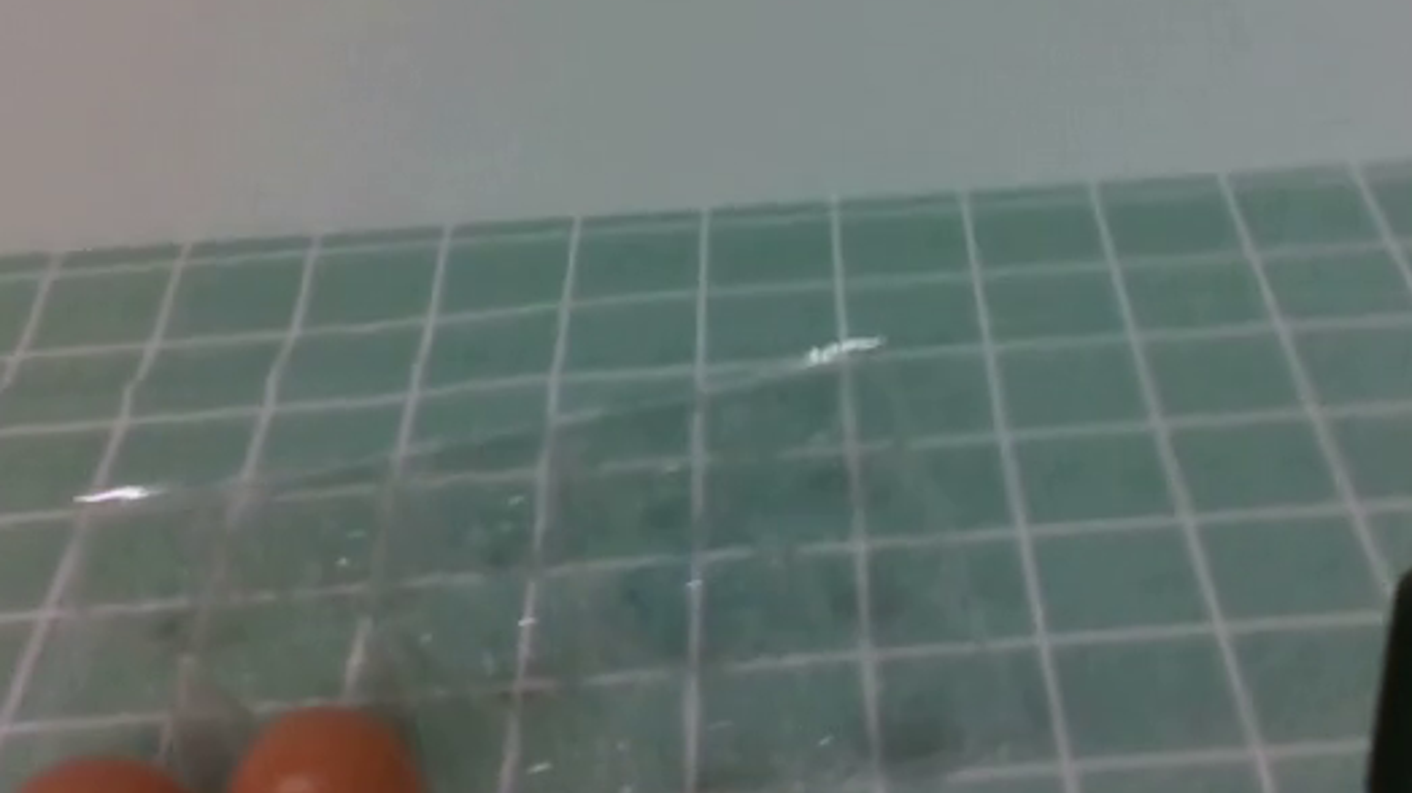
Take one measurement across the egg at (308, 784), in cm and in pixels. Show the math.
Physical size ≈ 4.4 cm
Endpoints: (230, 784), (419, 784)
Size in the image = 419 - 230 = 189 px
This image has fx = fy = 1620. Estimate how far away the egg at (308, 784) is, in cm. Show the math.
Distance from the camera = focal length · physical size / size in the image = 1620 · 4.4 / 189 = 37.7 cm
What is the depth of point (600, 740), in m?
0.430
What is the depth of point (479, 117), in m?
0.576
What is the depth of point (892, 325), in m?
0.548
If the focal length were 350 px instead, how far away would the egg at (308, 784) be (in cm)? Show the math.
Distance from the camera = focal length · physical size / size in the image = 350 · 4.4 / 189 = 8.1 cm
